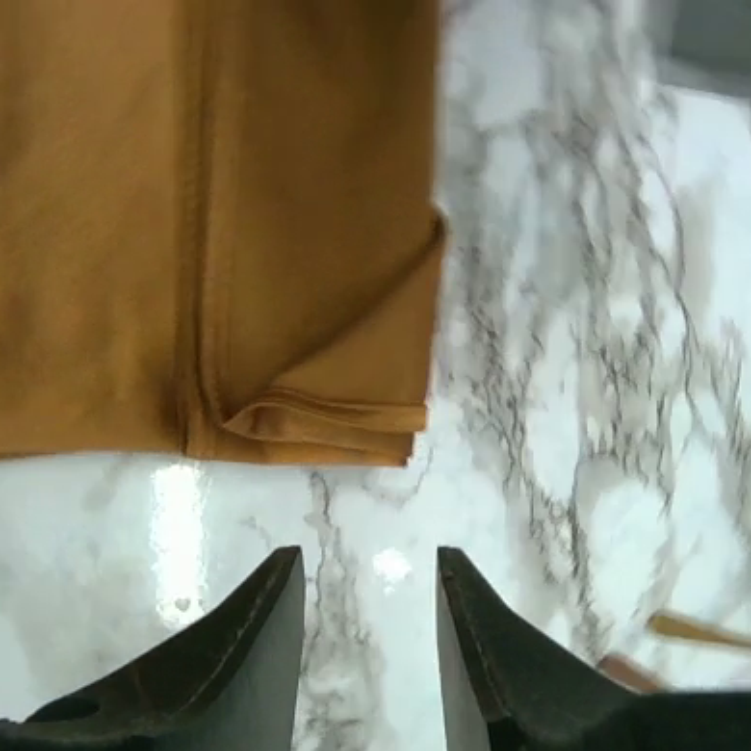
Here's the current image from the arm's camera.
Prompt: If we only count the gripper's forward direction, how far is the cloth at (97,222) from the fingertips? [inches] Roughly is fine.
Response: 4

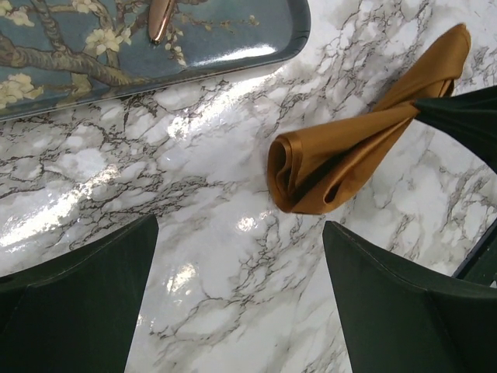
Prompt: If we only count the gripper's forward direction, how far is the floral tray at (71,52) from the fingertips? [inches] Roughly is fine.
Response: 5

